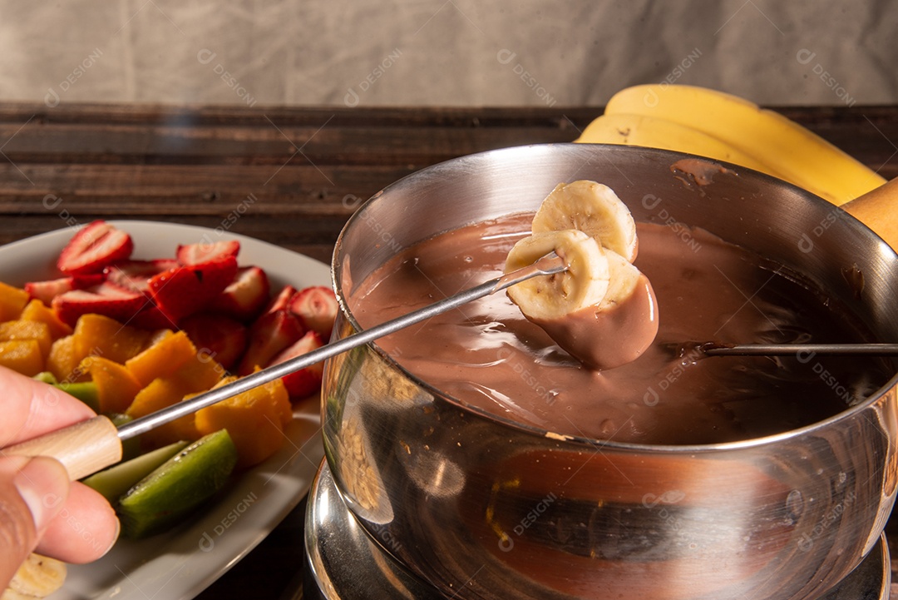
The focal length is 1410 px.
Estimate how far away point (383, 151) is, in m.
0.707
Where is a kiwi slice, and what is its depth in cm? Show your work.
Pixel: (178, 485)
Opposite edges: (121, 530), (233, 442)
Size in the image = sqrt((233 - 121)^2 + (530 - 442)^2) = 142 px
Actual size ≈ 4.8 cm
Distance = focal length * actual size / size in the image = 1410 * 4.8 / 142 = 47.7 cm
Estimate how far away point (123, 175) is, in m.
0.682
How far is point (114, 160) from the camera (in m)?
0.693
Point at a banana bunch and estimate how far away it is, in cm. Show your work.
Pixel: (732, 138)
Opposite edges: (608, 103), (883, 179)
Size in the image = sqrt((883 - 608)^2 + (179 - 103)^2) = 285 px
Actual size ≈ 12.8 cm
Distance = focal length * actual size / size in the image = 1410 * 12.8 / 285 = 63.3 cm
